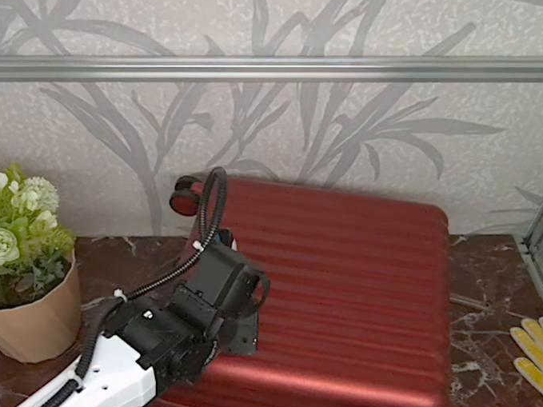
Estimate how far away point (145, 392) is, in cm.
51.9
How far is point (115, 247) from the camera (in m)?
1.215
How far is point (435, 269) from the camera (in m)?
0.869
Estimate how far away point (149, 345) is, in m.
0.522
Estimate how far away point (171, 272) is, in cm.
59.2
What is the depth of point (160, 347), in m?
0.521
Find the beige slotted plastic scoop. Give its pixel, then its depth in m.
(464, 276), 1.178 m
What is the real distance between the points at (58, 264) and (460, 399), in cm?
72.2
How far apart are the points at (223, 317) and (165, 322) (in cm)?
7.5
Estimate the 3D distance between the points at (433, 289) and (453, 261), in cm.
39.9
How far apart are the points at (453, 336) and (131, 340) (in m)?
0.744
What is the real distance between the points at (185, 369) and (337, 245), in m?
0.430
